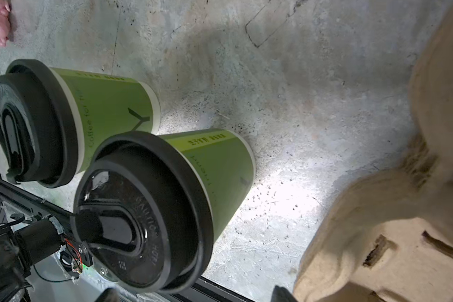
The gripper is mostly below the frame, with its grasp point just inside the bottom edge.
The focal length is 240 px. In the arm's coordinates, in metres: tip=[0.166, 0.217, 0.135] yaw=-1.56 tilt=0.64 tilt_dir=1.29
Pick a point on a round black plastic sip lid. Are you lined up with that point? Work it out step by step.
Round black plastic sip lid: at (32, 114)
Spot straight below the gripper: (282, 191)
Gap right in the picture ≈ -0.122 m
Gap up in the picture ≈ 0.061 m
Picture right, in the arm's axes = (cos(yaw), sin(yaw)) = (cos(-1.56), sin(-1.56)) = (0.011, -1.000)
Picture up, in the arm's axes = (-sin(yaw), cos(yaw)) = (1.000, 0.011)
Move = gap right * picture right + gap up * picture up = -0.122 * (0.011, -1.000) + 0.061 * (1.000, 0.011) = (0.060, 0.123) m
New position = tip + move = (0.166, 0.217) + (0.060, 0.123) = (0.226, 0.340) m
Length of the move = sqrt(0.060^2 + 0.123^2) = 0.137 m
Lined up (within 0.02 m)? 0.137 >= 0.02, so no
